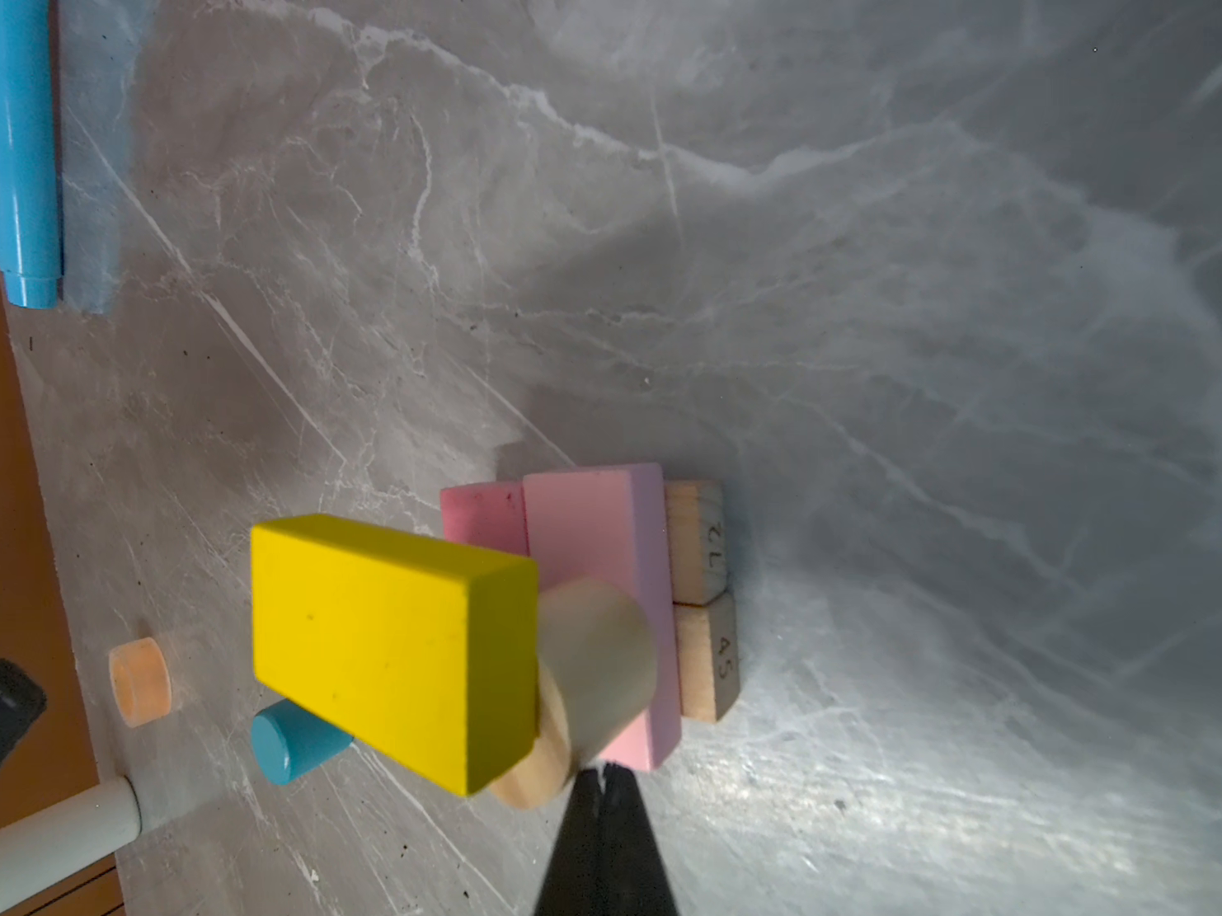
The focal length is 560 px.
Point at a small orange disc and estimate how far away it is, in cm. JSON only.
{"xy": [138, 683], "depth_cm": 36.1}
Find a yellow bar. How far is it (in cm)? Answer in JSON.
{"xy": [380, 641], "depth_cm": 8.5}
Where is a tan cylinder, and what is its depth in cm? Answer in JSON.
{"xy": [594, 669], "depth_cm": 9.6}
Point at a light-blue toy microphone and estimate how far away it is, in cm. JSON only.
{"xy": [15, 155], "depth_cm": 34.9}
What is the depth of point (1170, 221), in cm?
8.5
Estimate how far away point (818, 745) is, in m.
0.126
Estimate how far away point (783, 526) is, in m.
0.124
